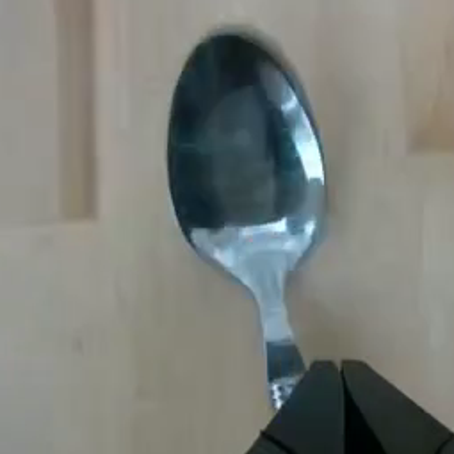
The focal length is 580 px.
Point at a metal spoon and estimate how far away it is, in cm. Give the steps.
Pixel: (244, 136)
Edges: (177, 219), (323, 219)
Span in pixels = 323 - 177 = 146 px
Physical span ≈ 3.7 cm
Distance = focal length · physical span / span in pixels = 580 · 3.7 / 146 = 14.7 cm
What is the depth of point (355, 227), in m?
0.157
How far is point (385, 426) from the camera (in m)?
0.077
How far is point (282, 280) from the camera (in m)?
0.148
